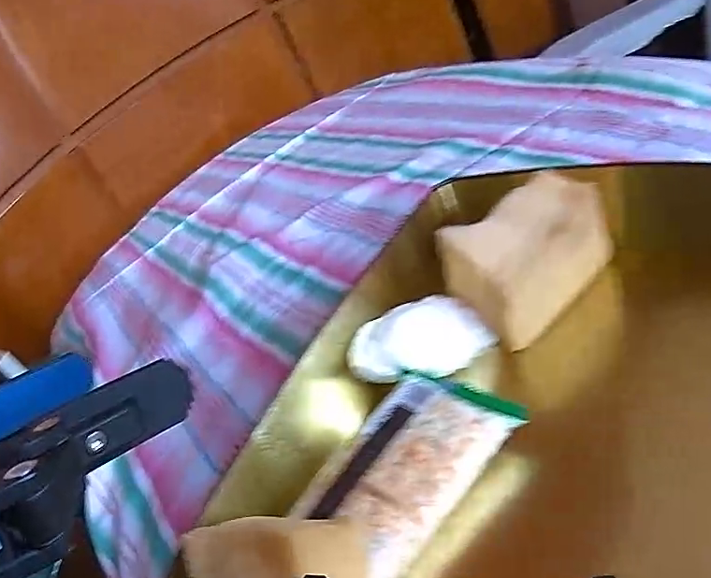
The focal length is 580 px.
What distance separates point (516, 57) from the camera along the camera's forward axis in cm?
120.2

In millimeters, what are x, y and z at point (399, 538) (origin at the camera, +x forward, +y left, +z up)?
(191, -14, -88)

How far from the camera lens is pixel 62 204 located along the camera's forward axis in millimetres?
795

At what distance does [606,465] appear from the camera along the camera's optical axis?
197mm

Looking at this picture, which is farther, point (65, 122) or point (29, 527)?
point (65, 122)

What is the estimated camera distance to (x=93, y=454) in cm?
13.1

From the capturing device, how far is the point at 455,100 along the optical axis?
583 mm

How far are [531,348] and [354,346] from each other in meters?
0.084

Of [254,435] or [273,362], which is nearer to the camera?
[254,435]

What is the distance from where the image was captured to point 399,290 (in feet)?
0.973

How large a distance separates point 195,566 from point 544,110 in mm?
451

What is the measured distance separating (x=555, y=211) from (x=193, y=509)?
0.238 meters

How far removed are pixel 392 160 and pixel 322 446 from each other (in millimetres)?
335

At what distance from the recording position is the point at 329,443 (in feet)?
0.837

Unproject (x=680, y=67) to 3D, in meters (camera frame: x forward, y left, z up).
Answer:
(0.411, -0.259, 0.207)

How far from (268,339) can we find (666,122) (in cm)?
33.2

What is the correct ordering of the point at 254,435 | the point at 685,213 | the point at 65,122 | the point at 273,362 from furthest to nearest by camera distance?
the point at 65,122
the point at 273,362
the point at 685,213
the point at 254,435

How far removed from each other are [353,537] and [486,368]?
4.67 inches

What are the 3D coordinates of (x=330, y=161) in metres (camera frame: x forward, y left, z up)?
(0.599, 0.029, 0.135)

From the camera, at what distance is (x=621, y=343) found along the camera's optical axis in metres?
0.240

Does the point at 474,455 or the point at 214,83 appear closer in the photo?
the point at 474,455

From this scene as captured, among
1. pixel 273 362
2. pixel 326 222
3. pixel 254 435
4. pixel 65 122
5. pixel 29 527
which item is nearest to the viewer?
pixel 29 527

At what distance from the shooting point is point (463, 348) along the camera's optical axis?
0.260 meters
